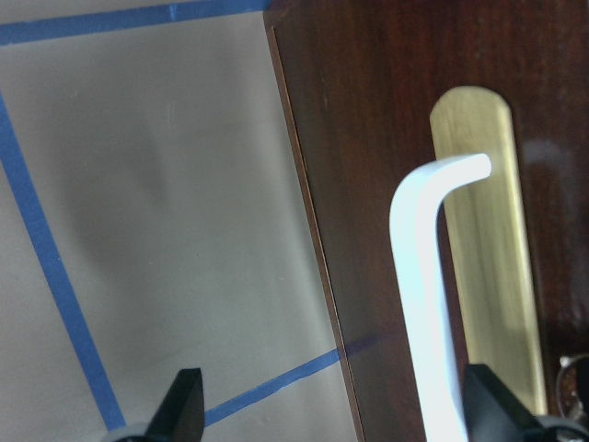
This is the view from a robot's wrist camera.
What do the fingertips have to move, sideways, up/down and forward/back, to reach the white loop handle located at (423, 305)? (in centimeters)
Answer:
2.5 cm right; 3.7 cm up; 3.0 cm back
